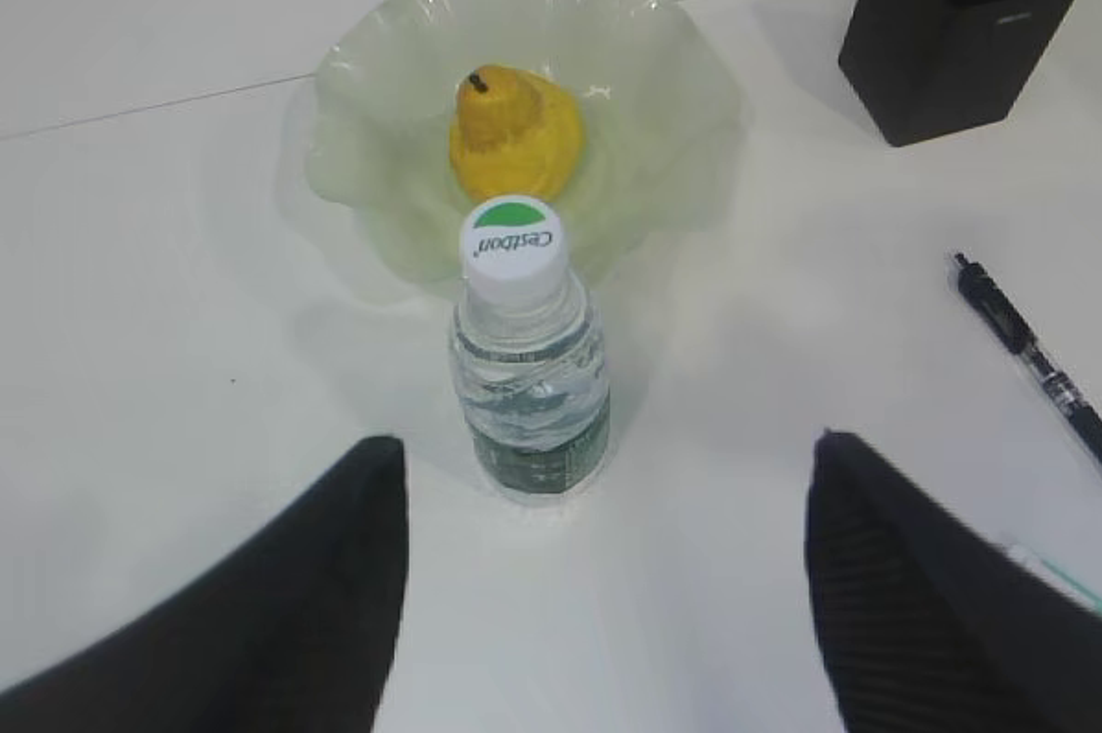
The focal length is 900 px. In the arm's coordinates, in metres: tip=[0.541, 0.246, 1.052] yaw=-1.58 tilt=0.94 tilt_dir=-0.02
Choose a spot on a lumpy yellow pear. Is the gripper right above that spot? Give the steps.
Lumpy yellow pear: at (518, 139)
Going straight down, the gripper lands at: (581, 727)
Error right in the image ≈ -0.034 m
Error up in the image ≈ 0.245 m
Image right, in the arm's axes = (cos(yaw), sin(yaw)) = (cos(-1.58), sin(-1.58)) = (-0.009, -1.000)
Image up, in the arm's axes = (-sin(yaw), cos(yaw)) = (1.000, -0.009)
Move = error right * image right + error up * image up = -0.034 * (-0.009, -1.000) + 0.245 * (1.000, -0.009) = (0.245, 0.032) m
New position = tip + move = (0.541, 0.246) + (0.245, 0.032) = (0.786, 0.278) m
Length of the move = sqrt(0.245^2 + 0.032^2) = 0.247 m
Lined up (within 0.02 m)? 0.247 >= 0.02, so no
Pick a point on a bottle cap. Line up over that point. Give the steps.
Bottle cap: at (513, 249)
Going straight down, the gripper lands at: (581, 727)
Error right in the image ≈ -0.024 m
Error up in the image ≈ 0.106 m
Image right, in the arm's axes = (cos(yaw), sin(yaw)) = (cos(-1.58), sin(-1.58)) = (-0.009, -1.000)
Image up, in the arm's axes = (-sin(yaw), cos(yaw)) = (1.000, -0.009)
Move = error right * image right + error up * image up = -0.024 * (-0.009, -1.000) + 0.106 * (1.000, -0.009) = (0.106, 0.023) m
New position = tip + move = (0.541, 0.246) + (0.106, 0.023) = (0.647, 0.269) m
Length of the move = sqrt(0.106^2 + 0.023^2) = 0.108 m
Already lined up (within 0.02 m)? 0.108 >= 0.02, so no
